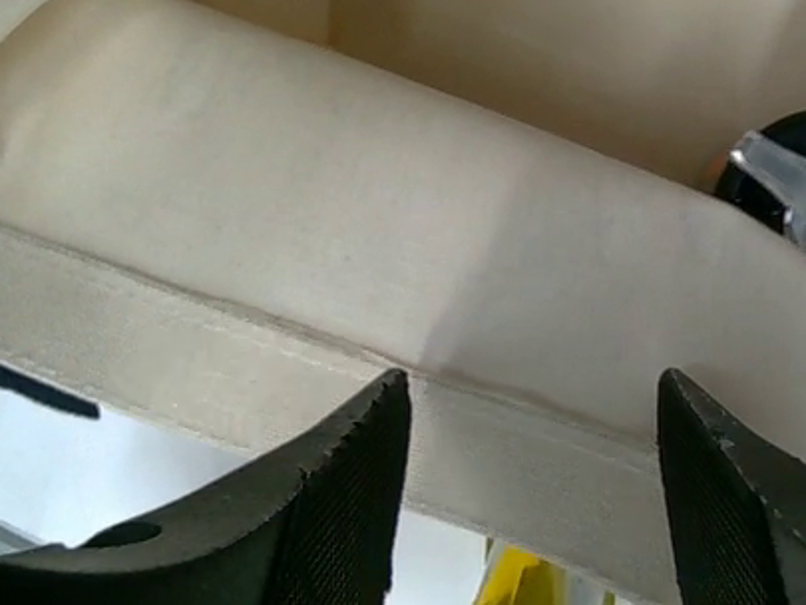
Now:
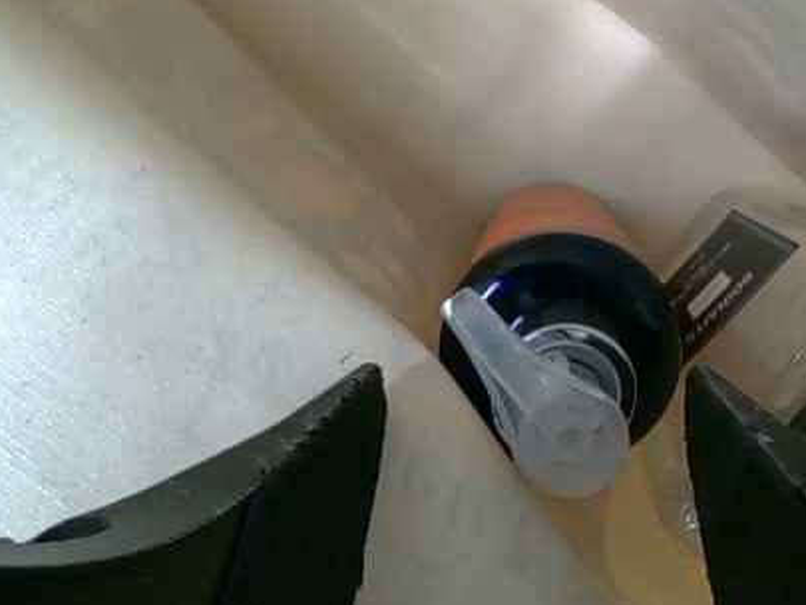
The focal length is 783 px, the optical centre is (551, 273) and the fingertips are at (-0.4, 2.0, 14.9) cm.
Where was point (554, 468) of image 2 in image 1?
out of view
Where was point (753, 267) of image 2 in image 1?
out of view
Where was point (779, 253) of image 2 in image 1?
out of view
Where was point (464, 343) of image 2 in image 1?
[761, 180]
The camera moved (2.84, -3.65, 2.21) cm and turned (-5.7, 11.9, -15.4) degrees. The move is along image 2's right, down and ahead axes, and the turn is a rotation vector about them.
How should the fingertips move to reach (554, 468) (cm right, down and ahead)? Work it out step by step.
Match in image 1: out of view, so can't triangulate
Depth ~ 13.1 cm
Right of the camera = (x - centre x) * depth / focal length = (554 - 551) * 13.1 / 783 = 0.1 cm
Down from the camera = (y - centre y) * depth / focal length = (468 - 273) * 13.1 / 783 = 3.3 cm
Offset = (right, down, depth) - fingertips = (0.1, 3.3, 13.1) - (-0.4, 2.0, 14.9) = (0.5, 1.3, -1.8) cm
Is that point where the fingertips would close? yes
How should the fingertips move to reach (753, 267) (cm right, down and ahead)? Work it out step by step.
Match in image 1: out of view, so can't triangulate
Depth ~ 20.7 cm
Right of the camera = (x - centre x) * depth / focal length = (753 - 551) * 20.7 / 783 = 5.3 cm
Down from the camera = (y - centre y) * depth / focal length = (267 - 273) * 20.7 / 783 = -0.2 cm
Offset = (right, down, depth) - fingertips = (5.3, -0.2, 20.7) - (-0.4, 2.0, 14.9) = (5.7, -2.2, 5.8) cm
Is that point where the fingertips would close? no
